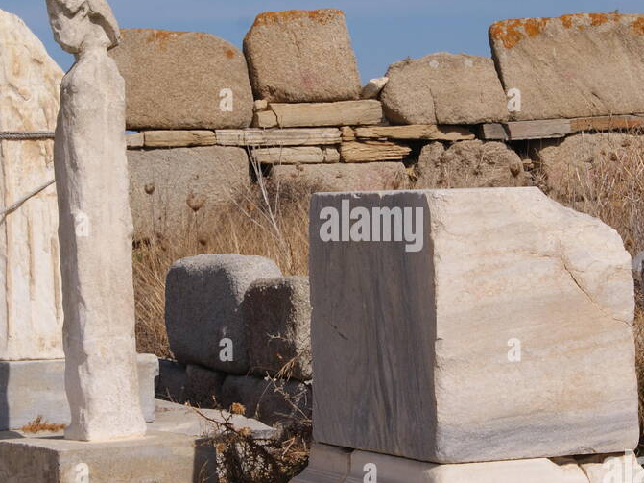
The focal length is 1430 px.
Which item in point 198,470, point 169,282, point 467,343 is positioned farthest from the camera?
point 169,282

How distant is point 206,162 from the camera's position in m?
11.6

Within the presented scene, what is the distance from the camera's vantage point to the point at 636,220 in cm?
916

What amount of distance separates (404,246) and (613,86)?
25.1 feet

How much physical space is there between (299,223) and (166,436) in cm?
437

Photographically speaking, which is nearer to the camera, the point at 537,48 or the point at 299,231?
the point at 299,231

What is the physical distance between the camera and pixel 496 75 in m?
12.1

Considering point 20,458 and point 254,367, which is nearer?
point 20,458

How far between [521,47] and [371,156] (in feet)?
5.16

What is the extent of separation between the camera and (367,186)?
451 inches

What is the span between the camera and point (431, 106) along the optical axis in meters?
11.9

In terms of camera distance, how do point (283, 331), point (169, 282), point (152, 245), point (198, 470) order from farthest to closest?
1. point (152, 245)
2. point (169, 282)
3. point (283, 331)
4. point (198, 470)

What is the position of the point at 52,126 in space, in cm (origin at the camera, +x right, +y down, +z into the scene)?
(-127, -54, 681)

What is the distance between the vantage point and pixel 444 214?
4.75 meters

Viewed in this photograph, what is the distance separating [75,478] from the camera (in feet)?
18.5

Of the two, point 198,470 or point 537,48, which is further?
point 537,48

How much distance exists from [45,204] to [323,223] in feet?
6.12

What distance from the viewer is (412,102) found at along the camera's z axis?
11898mm

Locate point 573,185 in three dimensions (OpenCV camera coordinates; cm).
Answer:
(180, -40, 1021)

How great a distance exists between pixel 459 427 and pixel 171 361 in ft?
15.4

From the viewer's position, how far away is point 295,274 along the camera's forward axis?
9337 mm

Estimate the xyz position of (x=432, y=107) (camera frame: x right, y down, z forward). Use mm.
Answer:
(921, -1121, 11930)

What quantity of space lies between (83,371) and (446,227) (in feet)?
5.99
